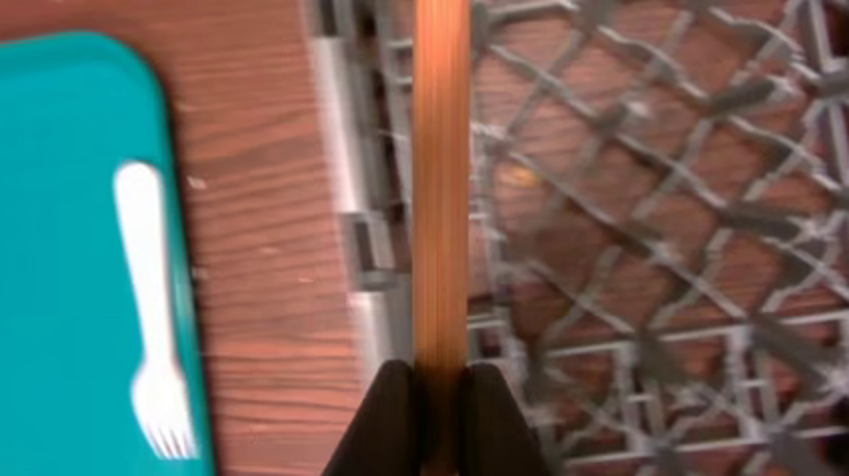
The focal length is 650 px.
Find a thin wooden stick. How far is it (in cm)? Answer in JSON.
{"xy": [439, 101], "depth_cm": 8.8}
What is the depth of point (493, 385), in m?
0.08
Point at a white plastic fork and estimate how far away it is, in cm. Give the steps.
Location: (159, 387)
Endpoints: (131, 162), (168, 458)
Size in pixels = √((168 − 131)² + (458 − 162)²) = 298 px
Actual size ≈ 16.0 cm
Depth = focal length × actual size / size in pixels = 650 × 16.0 / 298 = 34.9 cm
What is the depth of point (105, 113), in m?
0.36
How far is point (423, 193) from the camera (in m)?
0.09
